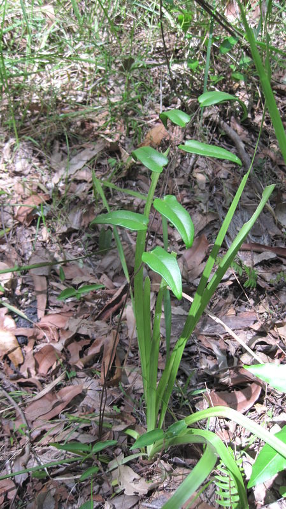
Give me the range from the camera to pixel column 83, row 432. Answer in a sentence.

I'd say 98.2 cm.

Depth estimate for the broad green leaf located at column 209, row 151, please. Tell me briefly.

About 73.6 cm from the camera.

Report the depth value at pixel column 134, row 397. Tell me briefly.

Maybe 103.2 cm.

